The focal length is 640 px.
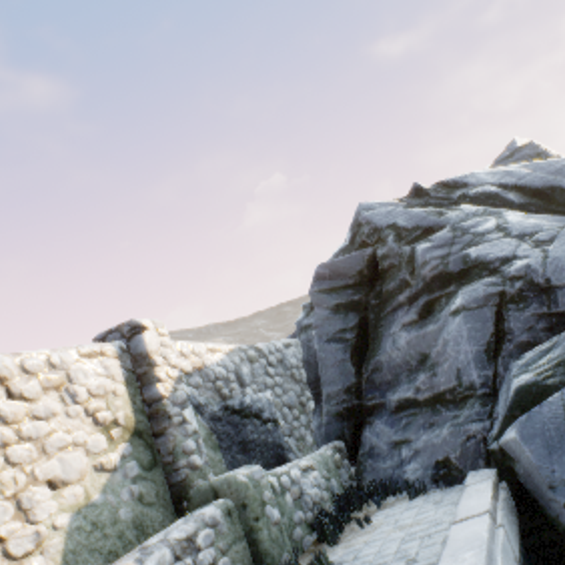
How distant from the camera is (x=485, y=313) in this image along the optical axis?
8159mm

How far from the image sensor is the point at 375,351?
1051 cm

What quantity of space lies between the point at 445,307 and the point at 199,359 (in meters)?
3.55

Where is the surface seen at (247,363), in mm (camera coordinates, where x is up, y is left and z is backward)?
(-1318, 514, -10735)

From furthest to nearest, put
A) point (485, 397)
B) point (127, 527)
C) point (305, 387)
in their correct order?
point (305, 387)
point (485, 397)
point (127, 527)

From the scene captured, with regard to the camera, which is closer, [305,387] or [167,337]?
[167,337]

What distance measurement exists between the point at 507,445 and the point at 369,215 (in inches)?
221

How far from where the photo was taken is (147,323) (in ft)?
26.0

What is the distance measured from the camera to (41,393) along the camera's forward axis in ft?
20.5

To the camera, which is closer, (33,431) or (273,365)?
(33,431)

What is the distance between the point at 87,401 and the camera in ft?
22.2

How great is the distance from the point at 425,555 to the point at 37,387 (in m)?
3.80

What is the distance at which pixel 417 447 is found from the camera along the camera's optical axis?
29.4 ft

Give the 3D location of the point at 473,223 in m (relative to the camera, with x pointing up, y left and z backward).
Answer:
(0.92, -3.02, -9.71)

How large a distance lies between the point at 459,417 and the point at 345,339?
3233mm

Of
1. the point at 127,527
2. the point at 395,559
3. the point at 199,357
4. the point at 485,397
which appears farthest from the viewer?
the point at 199,357

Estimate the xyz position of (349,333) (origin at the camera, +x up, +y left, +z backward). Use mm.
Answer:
(-867, -1198, -10966)

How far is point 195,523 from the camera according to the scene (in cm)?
611

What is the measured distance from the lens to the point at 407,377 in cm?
967

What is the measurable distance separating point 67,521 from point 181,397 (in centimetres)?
224

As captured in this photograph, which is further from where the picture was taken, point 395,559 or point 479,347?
point 479,347

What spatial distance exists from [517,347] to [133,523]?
15.8 ft

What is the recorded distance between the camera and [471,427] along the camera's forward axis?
7.63m
